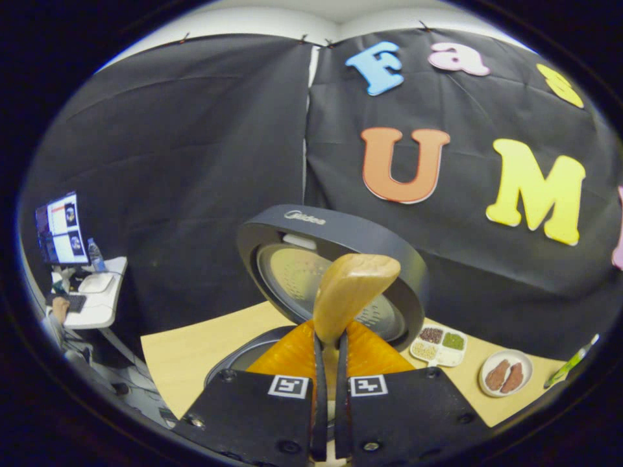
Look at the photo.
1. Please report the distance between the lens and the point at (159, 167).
The point at (159, 167) lies at roughly 813 millimeters from the camera.
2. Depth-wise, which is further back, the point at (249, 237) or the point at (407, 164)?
Comparing how far the point at (249, 237) and the point at (407, 164) are from the camera, the farther is the point at (407, 164).
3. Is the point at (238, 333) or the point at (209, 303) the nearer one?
Depth-wise, of the point at (238, 333) and the point at (209, 303), the nearer is the point at (238, 333).
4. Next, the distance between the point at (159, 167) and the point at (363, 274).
As the crow flies, the point at (159, 167) to the point at (363, 274) is 1161 millimeters.
